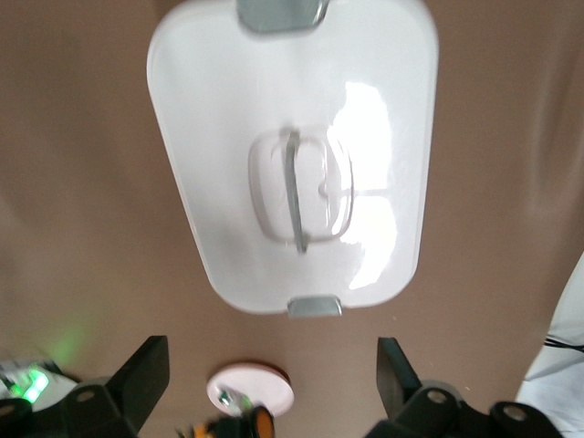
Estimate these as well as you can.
Query: Lateral shift needed to align the end effector with the glossy white lid near x=349, y=82? Reply in plain English.
Result: 5.5 cm to the right, more or less.
Query: How much reach is still needed along the approach axis to get level with the glossy white lid near x=349, y=82? Reply in plain English.
Result: 13.6 cm in the pointing direction.
Query: Does the robot need to move its hand up or down, as its camera sees things, to point at the glossy white lid near x=349, y=82? Reply in plain English.
Result: The answer is up.
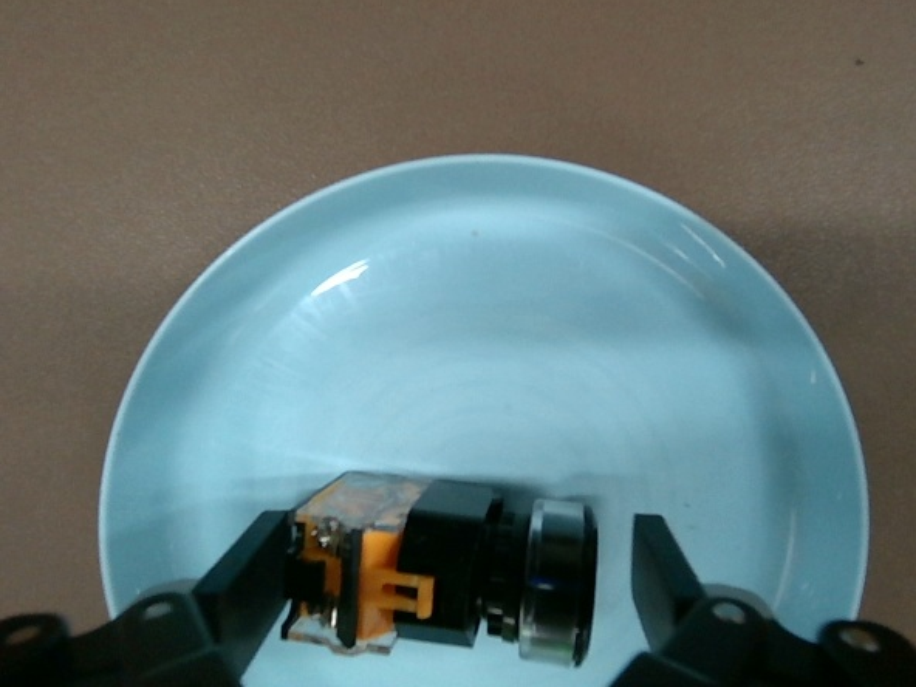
Query: Lateral shift needed to align the end effector with the plate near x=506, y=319? Reply in plain English.
Result: 1.2 cm to the right, more or less.
Query: Does the robot need to move its hand up or down, as its camera sees things, to point at the plate? Reply in plain English.
Result: The answer is up.
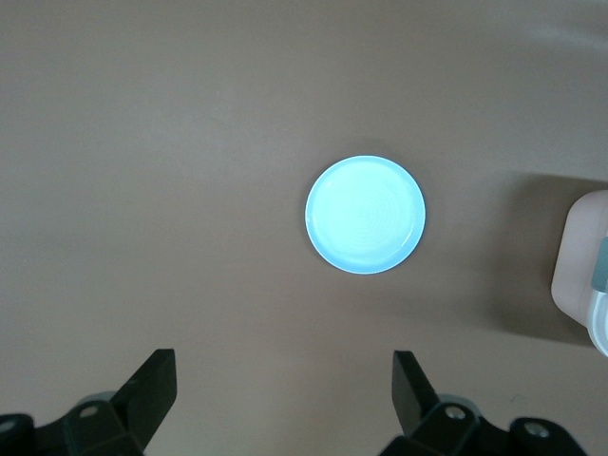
Query: Lateral shift needed to align the end effector with the blue plate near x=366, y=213? Reply in plain English.
Result: 10.4 cm to the right, more or less.
Query: Does the robot need to move its hand up or down, as its camera sees things, to point at the blue plate? Reply in plain English.
Result: The answer is up.
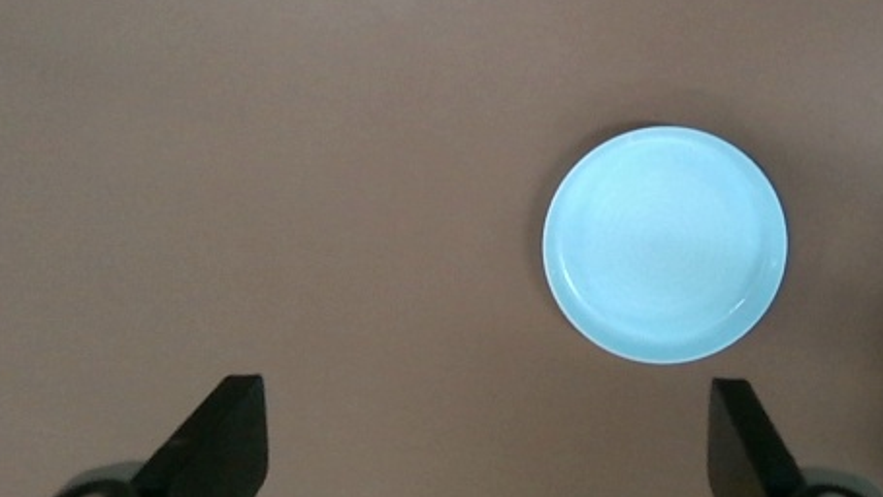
Query: Lateral shift needed to align the end effector with the blue plate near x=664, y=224? Reply in plain English.
Result: 11.1 cm to the right, more or less.
